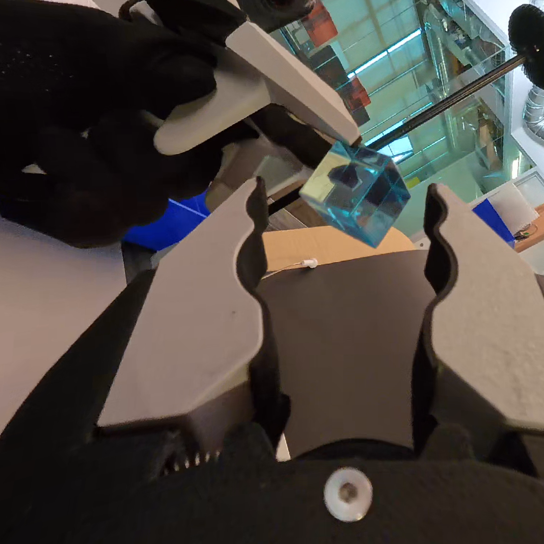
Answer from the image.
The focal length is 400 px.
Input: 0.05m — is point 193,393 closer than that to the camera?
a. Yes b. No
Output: b. No
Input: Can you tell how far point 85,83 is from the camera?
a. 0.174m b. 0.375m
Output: a. 0.174m
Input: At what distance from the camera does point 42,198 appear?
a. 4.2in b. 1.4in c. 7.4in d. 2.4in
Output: c. 7.4in
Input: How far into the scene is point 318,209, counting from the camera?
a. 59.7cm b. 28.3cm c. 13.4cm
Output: c. 13.4cm
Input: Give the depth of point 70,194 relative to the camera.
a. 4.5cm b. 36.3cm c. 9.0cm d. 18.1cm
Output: d. 18.1cm
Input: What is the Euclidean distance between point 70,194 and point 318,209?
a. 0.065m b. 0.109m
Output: b. 0.109m
